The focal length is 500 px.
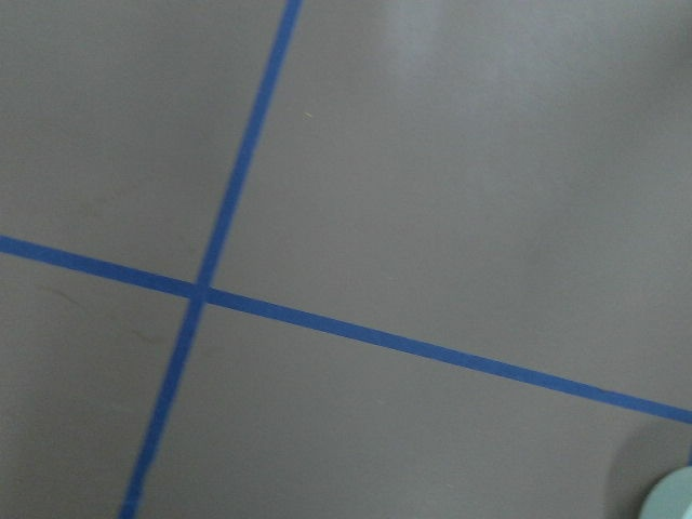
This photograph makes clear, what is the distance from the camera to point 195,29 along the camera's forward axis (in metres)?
0.333

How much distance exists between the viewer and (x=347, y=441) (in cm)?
34.4

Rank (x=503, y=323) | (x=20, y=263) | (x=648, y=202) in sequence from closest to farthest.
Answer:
1. (x=20, y=263)
2. (x=503, y=323)
3. (x=648, y=202)

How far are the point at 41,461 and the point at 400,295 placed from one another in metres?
0.250

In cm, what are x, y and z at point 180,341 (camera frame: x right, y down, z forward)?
(-10.7, 5.1, 32.4)

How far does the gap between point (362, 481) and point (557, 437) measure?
151 millimetres

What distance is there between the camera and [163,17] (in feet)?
1.081

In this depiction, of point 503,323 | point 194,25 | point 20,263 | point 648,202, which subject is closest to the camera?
point 20,263

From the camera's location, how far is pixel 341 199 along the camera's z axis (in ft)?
1.142

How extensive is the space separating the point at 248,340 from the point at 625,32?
37.7cm

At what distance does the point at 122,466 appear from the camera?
1.034 ft

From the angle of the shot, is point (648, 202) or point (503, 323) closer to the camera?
point (503, 323)

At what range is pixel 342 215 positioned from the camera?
0.348 metres

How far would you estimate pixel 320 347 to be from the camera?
1.122 feet

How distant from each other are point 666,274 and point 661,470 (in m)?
0.155

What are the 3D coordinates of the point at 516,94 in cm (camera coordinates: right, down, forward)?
(12.8, -12.6, 37.7)

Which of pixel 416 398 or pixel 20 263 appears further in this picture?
pixel 416 398

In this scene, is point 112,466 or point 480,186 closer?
point 112,466

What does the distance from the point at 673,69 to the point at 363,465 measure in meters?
0.395

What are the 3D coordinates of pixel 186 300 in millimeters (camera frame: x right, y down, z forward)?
(-104, 25, 326)

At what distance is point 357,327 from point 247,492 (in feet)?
0.427

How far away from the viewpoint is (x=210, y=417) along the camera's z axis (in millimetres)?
326

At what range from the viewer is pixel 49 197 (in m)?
0.312
